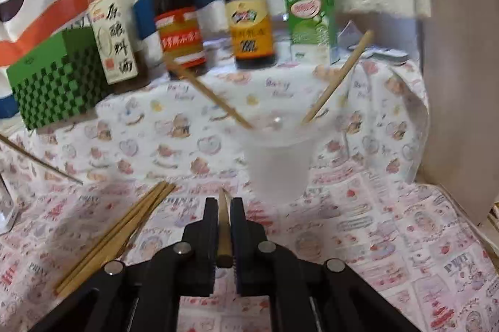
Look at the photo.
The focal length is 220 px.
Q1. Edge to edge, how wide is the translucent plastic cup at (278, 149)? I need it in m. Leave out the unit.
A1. 0.08

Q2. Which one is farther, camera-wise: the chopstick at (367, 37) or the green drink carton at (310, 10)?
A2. green drink carton

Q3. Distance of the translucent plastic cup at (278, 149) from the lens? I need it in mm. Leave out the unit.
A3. 221

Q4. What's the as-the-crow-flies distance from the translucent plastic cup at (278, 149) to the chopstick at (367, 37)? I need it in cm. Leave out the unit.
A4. 15

